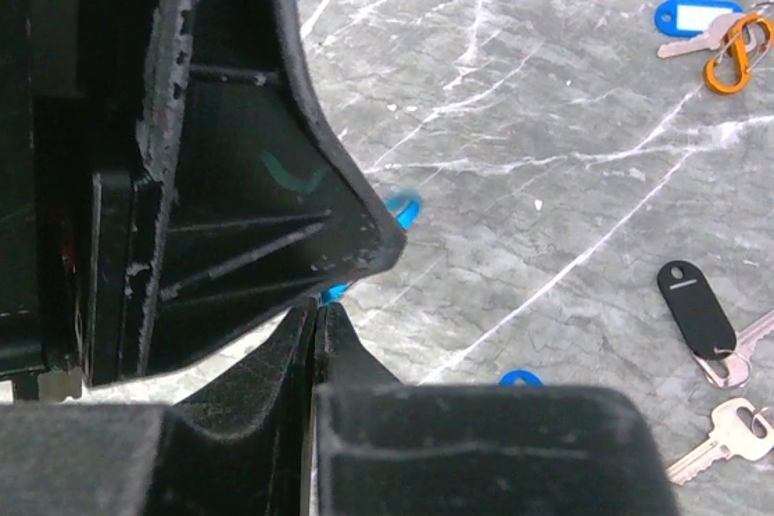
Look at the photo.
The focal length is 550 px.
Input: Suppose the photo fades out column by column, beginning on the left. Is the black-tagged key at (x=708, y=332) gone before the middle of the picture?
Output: no
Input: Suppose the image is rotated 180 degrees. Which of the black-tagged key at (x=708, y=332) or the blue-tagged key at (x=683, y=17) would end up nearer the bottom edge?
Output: the blue-tagged key
